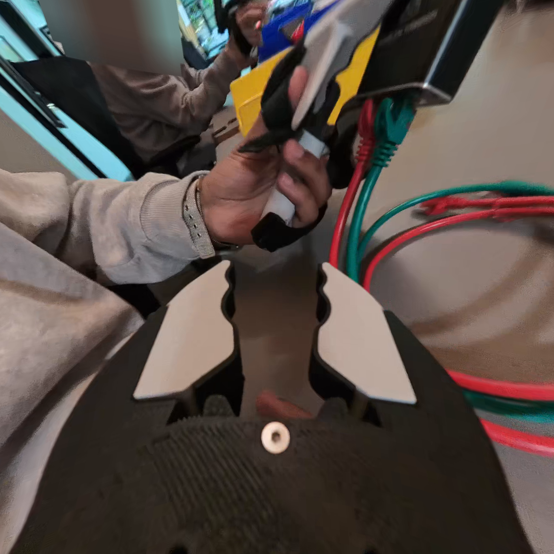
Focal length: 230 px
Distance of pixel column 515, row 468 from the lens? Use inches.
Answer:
4.2 in
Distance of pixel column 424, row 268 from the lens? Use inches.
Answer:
7.1 in
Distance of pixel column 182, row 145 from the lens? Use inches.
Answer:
35.1 in
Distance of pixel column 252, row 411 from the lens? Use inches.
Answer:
6.6 in
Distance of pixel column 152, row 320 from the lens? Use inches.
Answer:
3.4 in
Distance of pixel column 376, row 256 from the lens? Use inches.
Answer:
7.5 in
